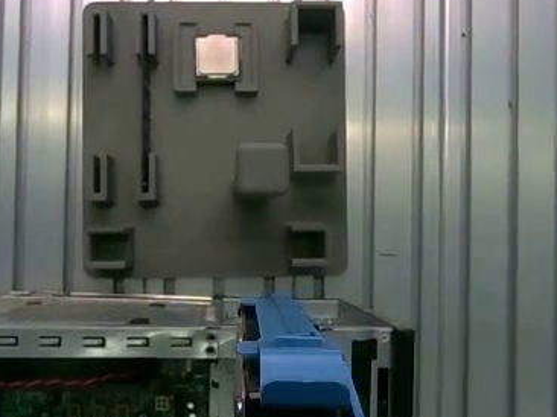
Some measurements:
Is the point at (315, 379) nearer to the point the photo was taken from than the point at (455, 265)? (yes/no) Yes.
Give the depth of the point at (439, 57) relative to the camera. About 50.8 centimeters.
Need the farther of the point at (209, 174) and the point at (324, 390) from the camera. The point at (209, 174).
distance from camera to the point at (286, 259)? About 47.4 centimeters.
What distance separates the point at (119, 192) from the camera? About 46.9 centimeters.
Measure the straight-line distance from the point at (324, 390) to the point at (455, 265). About 40.2 centimeters.
